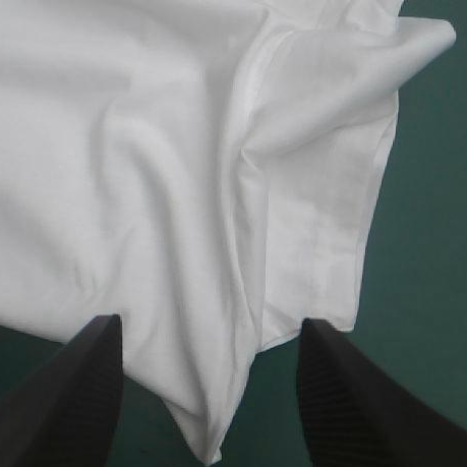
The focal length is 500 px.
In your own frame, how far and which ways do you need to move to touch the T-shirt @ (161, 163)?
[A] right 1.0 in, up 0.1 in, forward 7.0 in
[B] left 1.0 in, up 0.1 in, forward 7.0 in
[B]
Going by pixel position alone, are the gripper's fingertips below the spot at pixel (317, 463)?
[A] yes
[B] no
[B]
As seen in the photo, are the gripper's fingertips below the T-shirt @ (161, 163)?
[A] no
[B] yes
[B]
